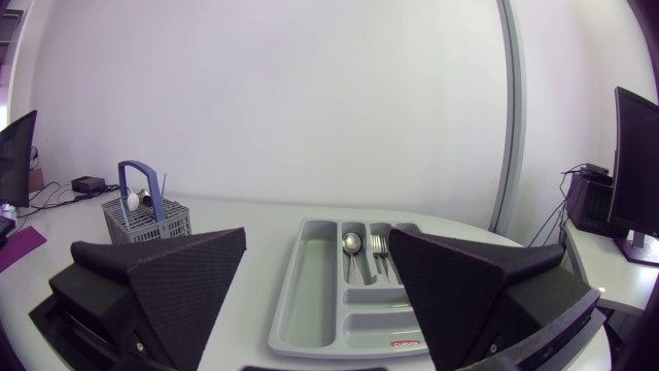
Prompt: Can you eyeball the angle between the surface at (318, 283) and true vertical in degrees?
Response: 89°

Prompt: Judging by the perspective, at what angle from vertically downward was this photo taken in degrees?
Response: 75°

